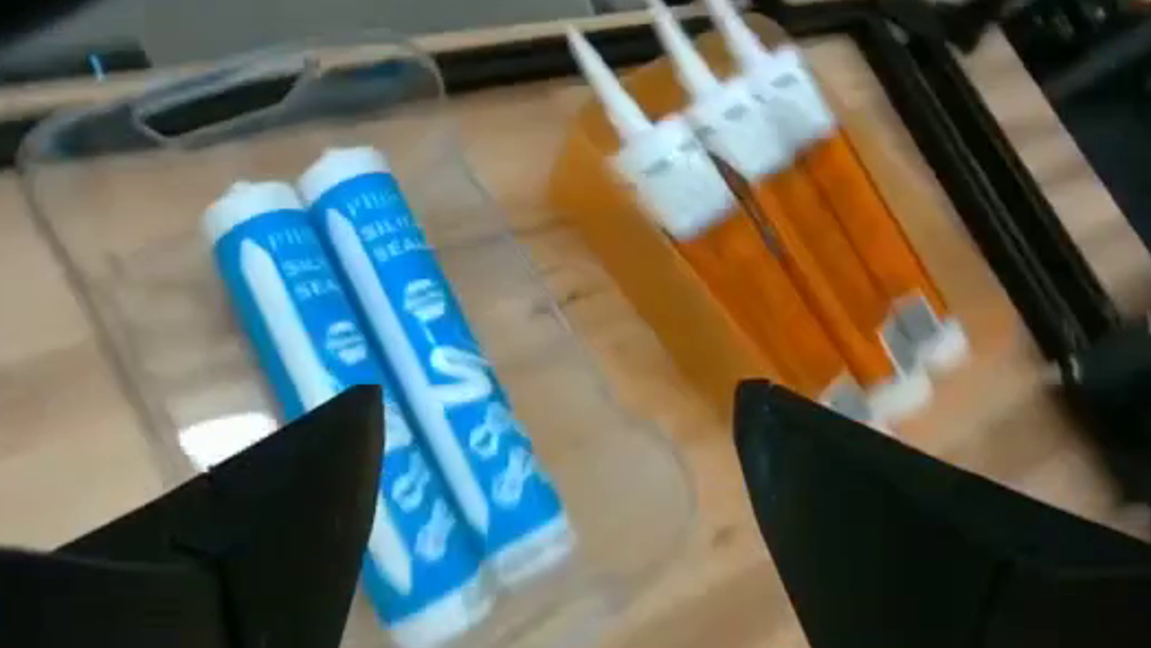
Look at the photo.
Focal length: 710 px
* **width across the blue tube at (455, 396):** 0.040 metres
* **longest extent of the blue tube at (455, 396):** 0.225 metres
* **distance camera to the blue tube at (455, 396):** 0.322 metres
